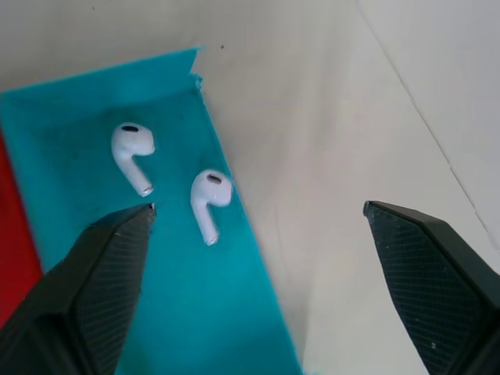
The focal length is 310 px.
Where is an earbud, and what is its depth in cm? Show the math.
Position in the image: (133, 140)
Edge pixels: (132, 123), (132, 186)
Apparent size = 186 - 123 = 63 px
Actual size: about 3.8 cm
Depth = focal length * actual size / apparent size = 310 * 3.8 / 63 = 18.7 cm
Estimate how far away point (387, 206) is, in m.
0.093
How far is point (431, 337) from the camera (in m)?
0.070
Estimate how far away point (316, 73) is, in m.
0.234
